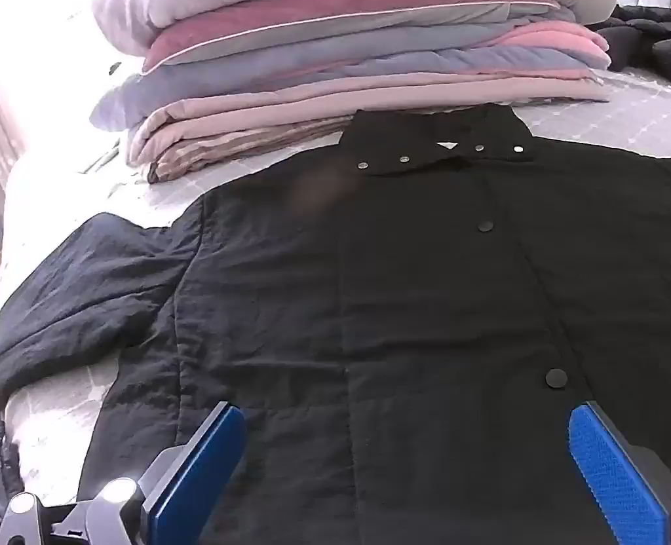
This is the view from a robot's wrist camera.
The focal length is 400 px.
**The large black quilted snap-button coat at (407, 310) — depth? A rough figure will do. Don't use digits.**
Twenty-nine centimetres.

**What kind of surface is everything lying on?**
A light, patterned cloth, like a bedspread

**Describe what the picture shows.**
Two blue gripper fingers are held over a dark button-up jacket spread out flat, with a stack of folded pink, grey and mauve fabrics behind it.

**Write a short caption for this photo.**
A black jacket is laid out flat in front of a pile of folded bedding.

